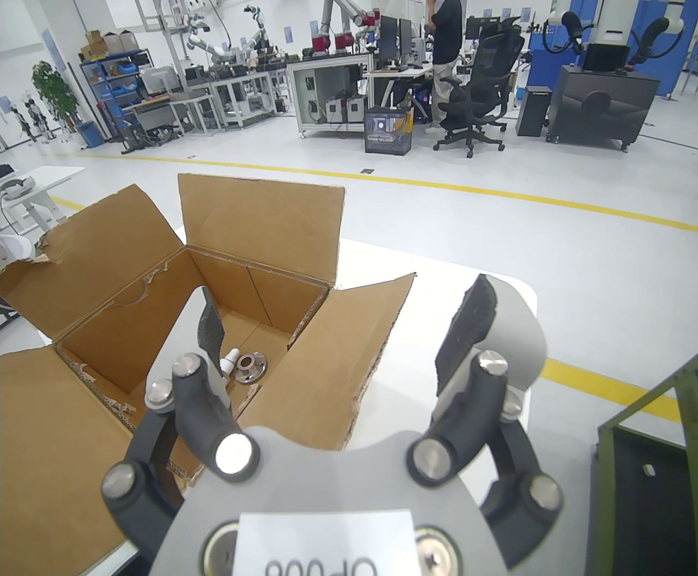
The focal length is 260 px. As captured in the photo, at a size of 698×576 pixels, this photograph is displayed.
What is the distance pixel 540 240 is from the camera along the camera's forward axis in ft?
4.83

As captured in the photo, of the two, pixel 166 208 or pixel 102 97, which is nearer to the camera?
pixel 166 208

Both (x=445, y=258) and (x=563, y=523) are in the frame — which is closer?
(x=563, y=523)

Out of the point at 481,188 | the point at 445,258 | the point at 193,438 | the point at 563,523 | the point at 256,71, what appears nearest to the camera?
the point at 193,438

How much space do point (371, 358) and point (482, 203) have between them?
6.610ft

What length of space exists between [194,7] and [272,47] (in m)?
1.90

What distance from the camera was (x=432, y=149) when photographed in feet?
8.64

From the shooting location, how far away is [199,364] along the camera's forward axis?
82 millimetres

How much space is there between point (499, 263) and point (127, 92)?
6.37m

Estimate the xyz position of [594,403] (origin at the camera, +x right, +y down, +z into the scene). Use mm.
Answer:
(907, 427, 846)

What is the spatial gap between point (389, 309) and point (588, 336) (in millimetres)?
1298

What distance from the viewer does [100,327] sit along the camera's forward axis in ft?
1.21

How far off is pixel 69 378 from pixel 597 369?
146.0cm

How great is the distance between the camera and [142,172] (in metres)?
3.41

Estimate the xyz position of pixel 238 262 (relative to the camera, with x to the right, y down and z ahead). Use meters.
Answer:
(-0.157, -0.030, 0.409)

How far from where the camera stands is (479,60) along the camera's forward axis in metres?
2.02

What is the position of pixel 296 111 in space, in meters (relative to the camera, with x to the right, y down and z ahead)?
(-0.538, -2.207, 3.304)

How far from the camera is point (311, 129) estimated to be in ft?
11.03

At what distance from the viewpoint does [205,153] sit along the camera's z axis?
3624 mm

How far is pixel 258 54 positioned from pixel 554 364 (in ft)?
19.98

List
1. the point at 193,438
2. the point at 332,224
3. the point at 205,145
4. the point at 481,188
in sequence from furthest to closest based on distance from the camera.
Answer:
the point at 205,145
the point at 481,188
the point at 332,224
the point at 193,438

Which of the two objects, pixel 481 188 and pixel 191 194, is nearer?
pixel 191 194

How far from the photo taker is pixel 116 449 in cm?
20.9
